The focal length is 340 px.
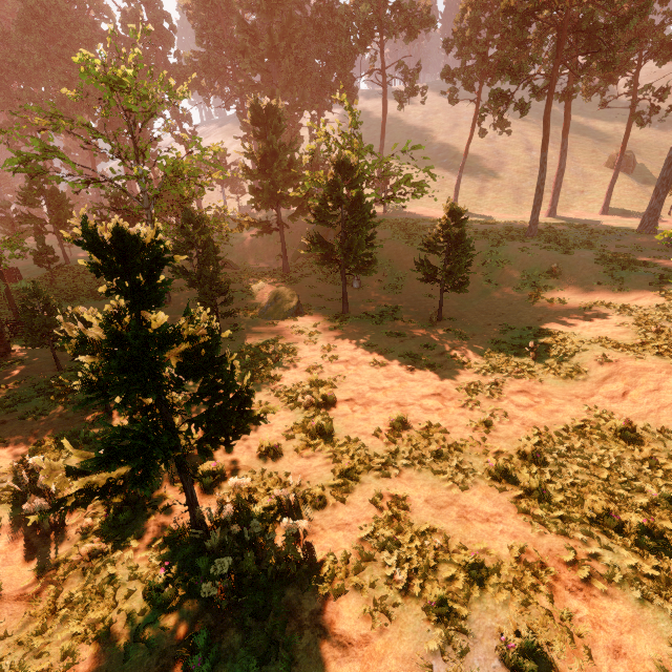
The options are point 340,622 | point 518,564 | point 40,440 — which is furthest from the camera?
point 40,440

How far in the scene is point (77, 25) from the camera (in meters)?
39.2

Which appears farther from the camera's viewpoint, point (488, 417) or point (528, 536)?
point (488, 417)

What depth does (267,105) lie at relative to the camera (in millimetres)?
26250

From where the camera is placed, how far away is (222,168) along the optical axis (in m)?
20.8

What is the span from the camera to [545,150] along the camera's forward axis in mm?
24375

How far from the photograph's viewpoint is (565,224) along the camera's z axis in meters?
30.0

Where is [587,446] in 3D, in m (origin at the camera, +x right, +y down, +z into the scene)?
(6.73, 2.96, 8.99)

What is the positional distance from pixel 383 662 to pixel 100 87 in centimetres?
2199

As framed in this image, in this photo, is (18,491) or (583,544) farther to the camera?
(18,491)

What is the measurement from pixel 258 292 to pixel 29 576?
19.2 m

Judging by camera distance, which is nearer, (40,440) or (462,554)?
(462,554)

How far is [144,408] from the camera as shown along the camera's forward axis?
6020 millimetres

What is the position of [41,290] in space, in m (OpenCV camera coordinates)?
(-11.29, -1.75, 12.88)

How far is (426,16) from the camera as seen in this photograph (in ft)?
112

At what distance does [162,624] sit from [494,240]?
2830cm

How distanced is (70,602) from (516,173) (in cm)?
6238

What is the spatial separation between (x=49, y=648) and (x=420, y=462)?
7555 mm

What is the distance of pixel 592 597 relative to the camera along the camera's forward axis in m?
5.57

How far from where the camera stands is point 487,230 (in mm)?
29047

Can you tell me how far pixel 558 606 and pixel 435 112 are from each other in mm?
90017

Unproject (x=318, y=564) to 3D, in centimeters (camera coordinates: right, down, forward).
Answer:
(-32, 425, 625)

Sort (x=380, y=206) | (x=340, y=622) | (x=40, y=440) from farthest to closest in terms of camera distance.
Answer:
(x=380, y=206)
(x=40, y=440)
(x=340, y=622)
